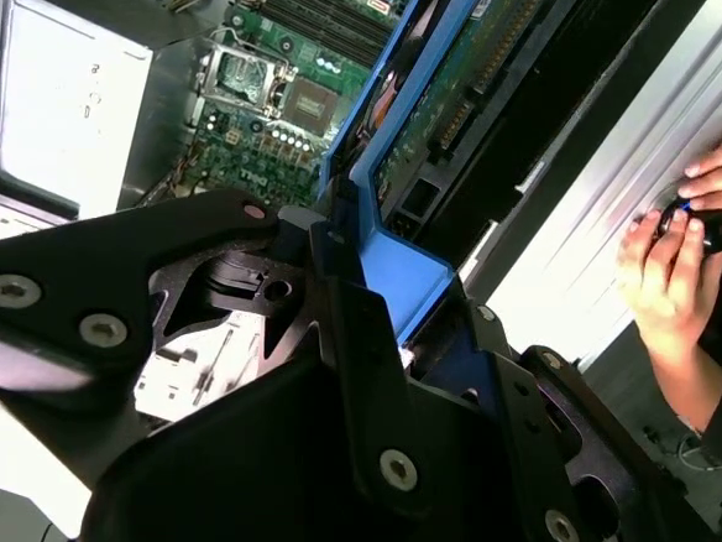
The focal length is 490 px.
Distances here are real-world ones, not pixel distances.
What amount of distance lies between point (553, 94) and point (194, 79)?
1.154 ft

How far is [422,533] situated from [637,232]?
1.699 feet

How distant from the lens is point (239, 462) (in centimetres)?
6.4

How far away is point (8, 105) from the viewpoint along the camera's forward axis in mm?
289

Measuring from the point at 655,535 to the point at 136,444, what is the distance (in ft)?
0.289

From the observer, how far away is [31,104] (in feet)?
0.948

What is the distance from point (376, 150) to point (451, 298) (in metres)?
0.053

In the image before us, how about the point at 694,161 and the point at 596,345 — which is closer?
the point at 694,161

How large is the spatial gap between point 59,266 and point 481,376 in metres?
0.081

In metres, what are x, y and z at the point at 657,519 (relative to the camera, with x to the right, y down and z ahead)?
(0.053, 0.045, 0.089)

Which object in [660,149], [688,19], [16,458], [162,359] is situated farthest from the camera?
[162,359]

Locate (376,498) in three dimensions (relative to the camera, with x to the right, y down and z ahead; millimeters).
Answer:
(2, 28, 61)

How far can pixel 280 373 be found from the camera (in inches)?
3.19

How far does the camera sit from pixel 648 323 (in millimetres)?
518

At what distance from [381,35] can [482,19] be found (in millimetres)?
299

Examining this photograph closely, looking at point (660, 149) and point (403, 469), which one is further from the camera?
point (660, 149)

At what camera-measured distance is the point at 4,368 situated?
61mm

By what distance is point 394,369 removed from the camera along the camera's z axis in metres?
0.084

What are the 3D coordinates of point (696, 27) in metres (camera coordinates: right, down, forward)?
(0.286, -0.207, 0.415)

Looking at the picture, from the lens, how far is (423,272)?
0.130 metres

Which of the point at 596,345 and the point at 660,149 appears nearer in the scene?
the point at 660,149

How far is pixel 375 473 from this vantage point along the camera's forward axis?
6.4 centimetres

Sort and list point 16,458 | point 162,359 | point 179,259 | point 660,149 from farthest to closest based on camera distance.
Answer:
point 162,359
point 660,149
point 179,259
point 16,458
